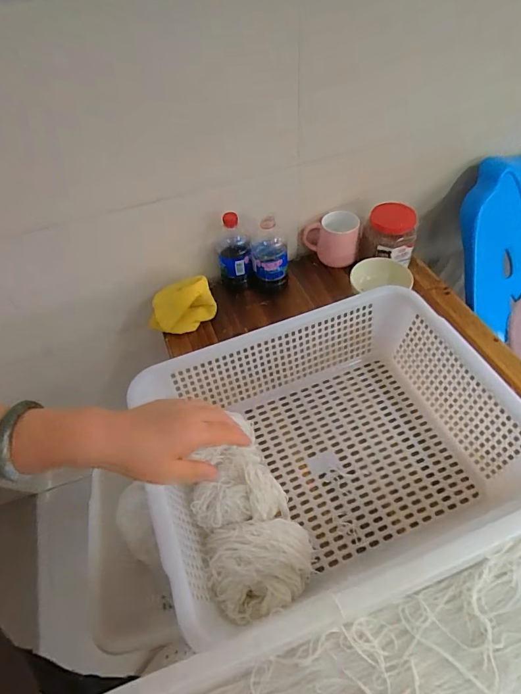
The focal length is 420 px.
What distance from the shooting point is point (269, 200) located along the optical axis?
0.887 metres

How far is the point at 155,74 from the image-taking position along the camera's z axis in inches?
27.93

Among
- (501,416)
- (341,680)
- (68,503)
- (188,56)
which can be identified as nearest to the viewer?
(341,680)

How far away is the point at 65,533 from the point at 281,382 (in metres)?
0.981

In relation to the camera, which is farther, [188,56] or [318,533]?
[188,56]

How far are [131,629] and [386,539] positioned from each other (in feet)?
1.755

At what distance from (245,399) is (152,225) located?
375mm

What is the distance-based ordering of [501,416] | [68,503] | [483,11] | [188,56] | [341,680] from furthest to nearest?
[68,503]
[483,11]
[188,56]
[501,416]
[341,680]

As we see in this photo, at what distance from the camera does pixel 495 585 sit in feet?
1.375

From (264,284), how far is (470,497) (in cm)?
55.0

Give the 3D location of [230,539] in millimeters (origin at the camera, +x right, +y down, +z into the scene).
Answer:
(-37, 237, 515)

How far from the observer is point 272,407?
716 millimetres

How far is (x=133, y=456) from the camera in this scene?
1.259 feet

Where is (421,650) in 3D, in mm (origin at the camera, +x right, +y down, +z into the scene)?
(156, 293, 404)

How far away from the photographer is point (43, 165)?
685 mm

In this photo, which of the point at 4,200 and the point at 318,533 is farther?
the point at 4,200

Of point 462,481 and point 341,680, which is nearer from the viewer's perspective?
point 341,680

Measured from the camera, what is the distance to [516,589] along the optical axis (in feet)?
1.355

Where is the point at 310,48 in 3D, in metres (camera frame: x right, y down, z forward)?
(0.079, -0.468, 0.657)

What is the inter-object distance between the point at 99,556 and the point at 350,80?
984 mm

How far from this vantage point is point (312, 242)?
93.9 centimetres

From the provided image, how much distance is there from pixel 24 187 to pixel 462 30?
82.9 centimetres

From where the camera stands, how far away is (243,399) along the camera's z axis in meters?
0.714
